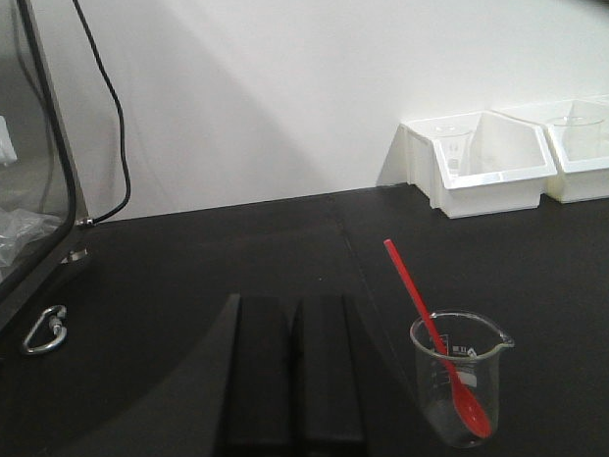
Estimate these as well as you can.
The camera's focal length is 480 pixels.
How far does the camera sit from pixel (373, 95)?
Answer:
Around 84.1 cm
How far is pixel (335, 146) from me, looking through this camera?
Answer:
Around 86.9 cm
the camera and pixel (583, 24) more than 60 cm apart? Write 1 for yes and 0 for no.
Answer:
1
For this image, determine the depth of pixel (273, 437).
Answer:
Around 7.4 cm
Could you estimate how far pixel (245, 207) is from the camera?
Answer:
Around 86.5 cm
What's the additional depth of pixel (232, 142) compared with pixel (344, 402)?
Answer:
Around 77.1 cm
